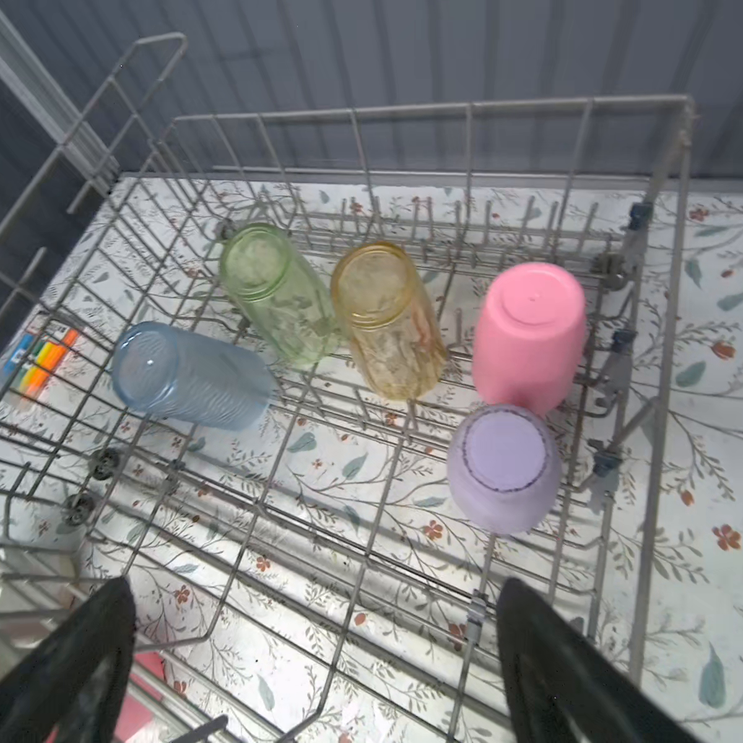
- From the camera's view, which way should the lilac cup at x=504, y=457 not be slid if it is meant to get closer to the blue tumbler at x=182, y=375 sideways: right or left?
[1] right
[2] left
- 1
- If the photo is revealed on screen with a downward wipe, which of the lilac cup at x=504, y=457 or the pink cup at x=529, y=342 shows up first?
[1] the lilac cup
[2] the pink cup
- 2
- To help a person at the camera spot the pink cup at x=529, y=342, should I tell them it's left or right of the blue tumbler at x=182, y=375?
[1] right
[2] left
- 1
- On a centred gripper, which side is a bumper pad against the lilac cup at x=504, y=457 least needed, left or right?
[1] left
[2] right
- 1
- If the image is split into two equal columns numbered 0 and 1 from the right, which holds the pink cup at x=529, y=342, column 1 or column 0?
[1] column 1
[2] column 0
- 2
- Reading the image from its top edge downward, does the lilac cup at x=504, y=457 come before the pink cup at x=529, y=342?
[1] yes
[2] no
- 2
